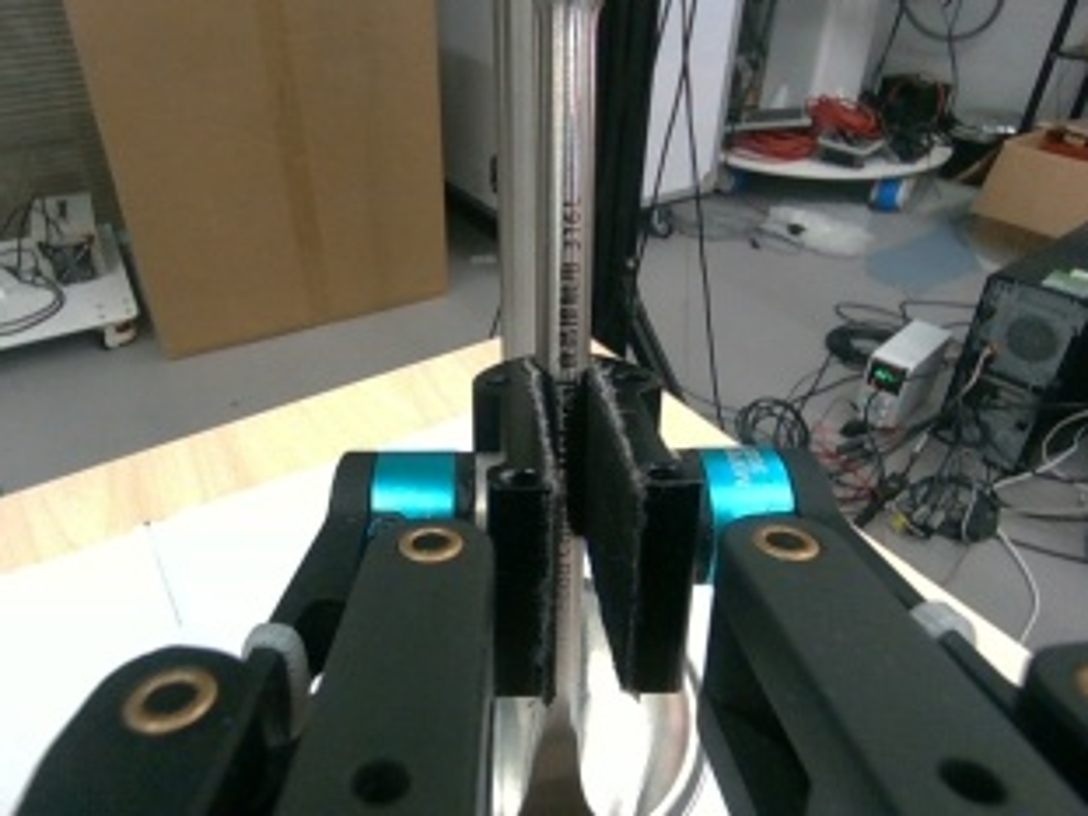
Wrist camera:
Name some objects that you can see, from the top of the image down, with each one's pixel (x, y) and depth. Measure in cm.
- red cable: [848, 117]; 245.9 cm
- red cable: [774, 145]; 254.8 cm
- white wheeled stand: [893, 183]; 246.1 cm
- white power supply box: [900, 372]; 143.1 cm

